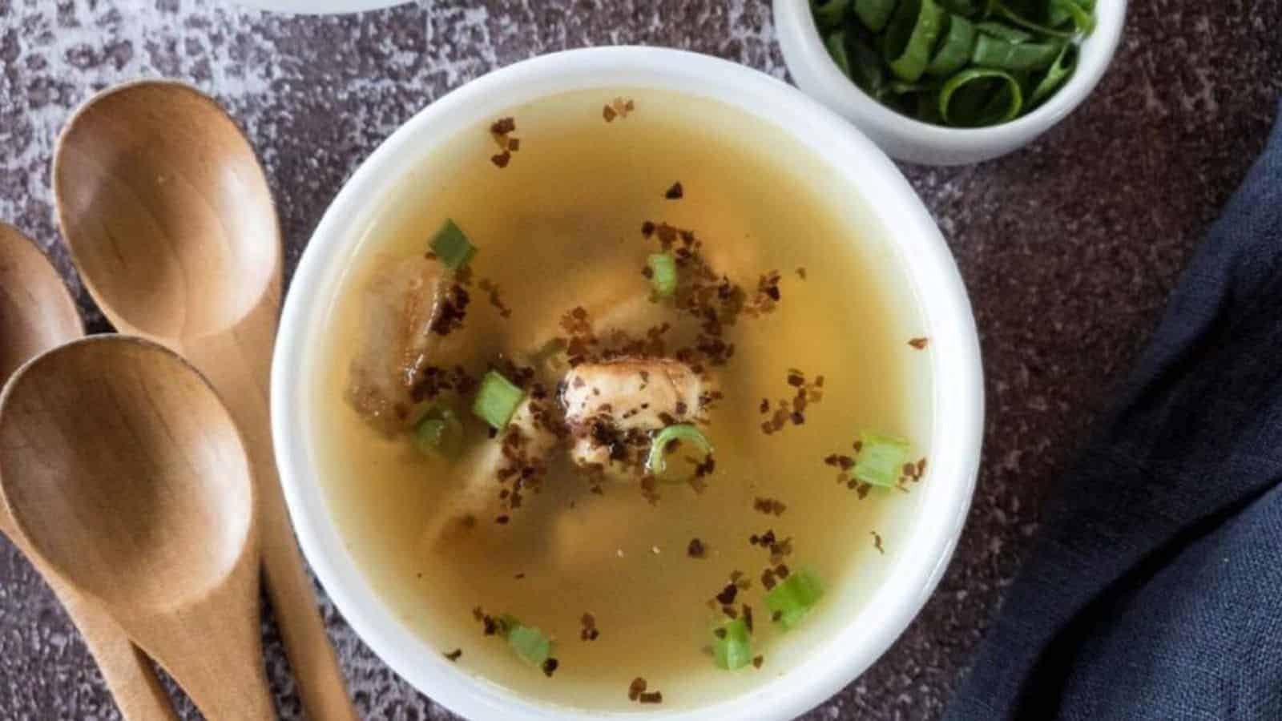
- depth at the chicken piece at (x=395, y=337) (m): 0.521
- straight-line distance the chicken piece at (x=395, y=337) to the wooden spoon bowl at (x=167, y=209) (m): 0.057
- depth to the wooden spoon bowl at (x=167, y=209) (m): 0.524
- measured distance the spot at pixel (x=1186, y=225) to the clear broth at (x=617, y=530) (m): 0.150
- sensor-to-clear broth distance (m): 0.526
